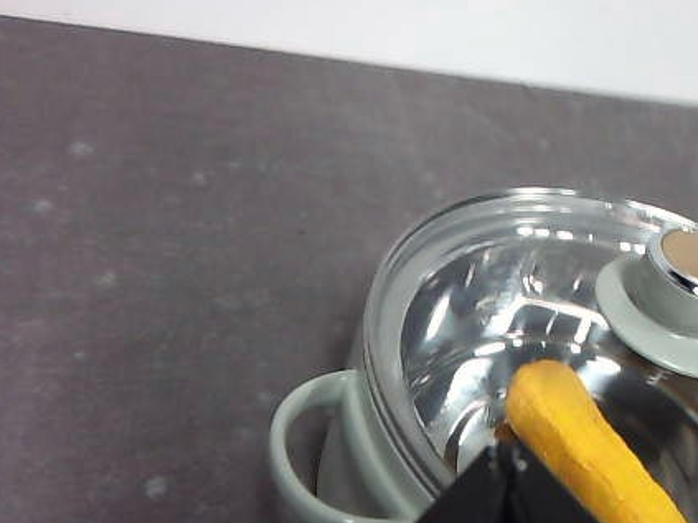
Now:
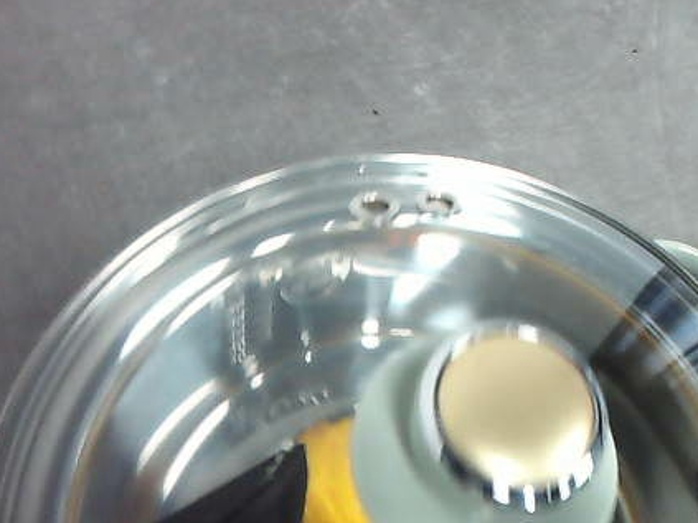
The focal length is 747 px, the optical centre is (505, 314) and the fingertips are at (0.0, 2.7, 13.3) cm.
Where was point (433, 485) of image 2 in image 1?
[648, 315]
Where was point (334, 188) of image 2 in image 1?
[582, 204]
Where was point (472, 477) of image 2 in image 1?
[684, 282]
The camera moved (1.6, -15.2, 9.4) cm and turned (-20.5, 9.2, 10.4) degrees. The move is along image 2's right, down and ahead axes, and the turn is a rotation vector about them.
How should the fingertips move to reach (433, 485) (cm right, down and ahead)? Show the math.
Match in image 1: (648, 315)
Lens distortion: small
With the camera's turn undone = (648, 315) rotated by (20.5, -9.2, -10.4) degrees = (504, 22)
Shift in y = 22 - 485 = -463 px
Pixels from centre = 22 - 314 = -292 px
Depth = (focal length · move down - pixels from centre · move ahead) / shift = (747 · (-15.2) - (-292) · 9.4) / (-463) = (-11354.4 - (-2744.8)) / (-463) = -8609.6 / (-463) = 18.6 cm
Right of the camera = (x - centre x) · depth / focal length = (433 - 505) · 18.6 / 747 = -1.8 cm
Down from the camera = (y - centre y) · depth / focal length = (485 - 314) · 18.6 / 747 = 4.3 cm
Offset = (right, down, depth) - fingertips = (-1.8, 4.3, 18.6) - (0.0, 2.7, 13.3) = (-1.8, 1.6, 5.3) cm
Between the fingers? no
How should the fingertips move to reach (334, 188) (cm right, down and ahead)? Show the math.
Match in image 1: (582, 204)
Lens distortion: small
With the camera's turn undone = (582, 204) rotated by (20.5, -9.2, -10.4) degrees = (413, -99)
Shift in y = -99 - 188 = -287 px
Pixels from centre = -99 - 314 = -413 px
Depth = (focal length · move down - pixels from centre · move ahead) / shift = (747 · (-15.2) - (-413) · 9.4) / (-287) = (-11354.4 - (-3882.2)) / (-287) = -7472.2 / (-287) = 26.0 cm
Right of the camera = (x - centre x) · depth / focal length = (334 - 505) · 26.0 / 747 = -6.0 cm
Down from the camera = (y - centre y) · depth / focal length = (188 - 314) · 26.0 / 747 = -4.4 cm
Offset = (right, down, depth) - fingertips = (-6.0, -4.4, 26.0) - (0.0, 2.7, 13.3) = (-6.0, -7.1, 12.7) cm
Between the fingers? no
